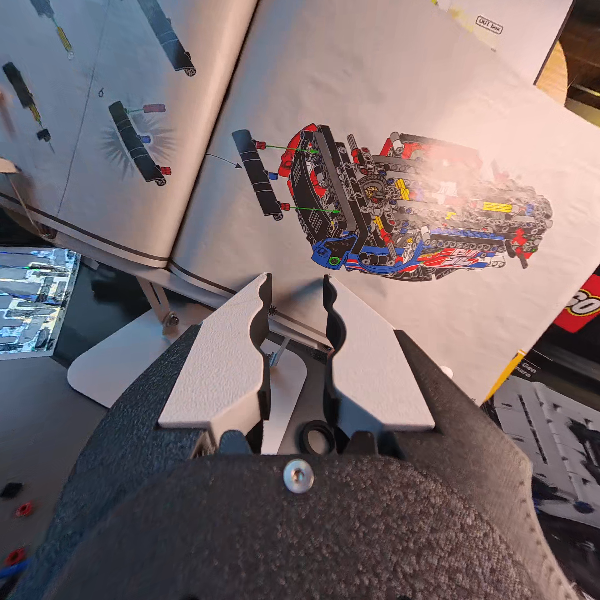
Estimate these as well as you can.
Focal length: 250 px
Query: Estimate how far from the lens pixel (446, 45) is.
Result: 0.138 m
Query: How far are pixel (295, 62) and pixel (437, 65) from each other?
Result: 0.079 m
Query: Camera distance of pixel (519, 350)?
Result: 0.175 m
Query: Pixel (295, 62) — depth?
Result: 0.134 m
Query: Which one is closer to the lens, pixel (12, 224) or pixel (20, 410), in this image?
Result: Pixel (20, 410)
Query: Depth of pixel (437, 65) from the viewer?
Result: 0.139 m
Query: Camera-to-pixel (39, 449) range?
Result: 0.202 m
